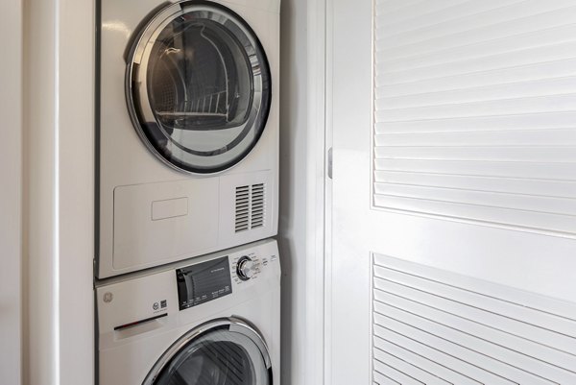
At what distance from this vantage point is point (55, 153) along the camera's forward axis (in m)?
0.88

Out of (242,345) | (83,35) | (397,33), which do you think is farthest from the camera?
(242,345)

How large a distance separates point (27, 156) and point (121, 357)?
0.61 meters

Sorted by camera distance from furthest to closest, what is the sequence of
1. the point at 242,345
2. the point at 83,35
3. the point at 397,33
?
the point at 242,345 > the point at 397,33 > the point at 83,35

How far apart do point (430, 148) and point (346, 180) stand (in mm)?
329

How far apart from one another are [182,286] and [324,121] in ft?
2.53

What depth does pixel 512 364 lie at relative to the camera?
0.92m

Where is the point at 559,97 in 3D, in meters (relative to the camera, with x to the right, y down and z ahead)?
(0.60, -0.21, 0.82)

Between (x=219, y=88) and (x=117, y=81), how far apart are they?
343mm

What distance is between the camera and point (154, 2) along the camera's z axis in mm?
1085

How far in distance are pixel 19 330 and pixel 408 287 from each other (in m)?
1.03

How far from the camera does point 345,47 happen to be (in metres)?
1.28

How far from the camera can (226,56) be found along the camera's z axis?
129cm

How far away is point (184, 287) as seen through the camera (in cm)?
119

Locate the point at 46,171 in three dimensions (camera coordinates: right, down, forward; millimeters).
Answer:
(-577, -50, 883)

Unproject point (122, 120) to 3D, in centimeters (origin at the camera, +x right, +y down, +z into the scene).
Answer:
(-47, -20, 104)

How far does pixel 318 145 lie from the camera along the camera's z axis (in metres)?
1.42

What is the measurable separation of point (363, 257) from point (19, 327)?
969 millimetres

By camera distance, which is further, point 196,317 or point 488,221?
point 196,317

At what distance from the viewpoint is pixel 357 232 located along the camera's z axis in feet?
4.16

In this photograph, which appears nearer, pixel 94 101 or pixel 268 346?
pixel 94 101

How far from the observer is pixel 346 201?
1304 millimetres

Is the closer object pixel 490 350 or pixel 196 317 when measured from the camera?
pixel 490 350
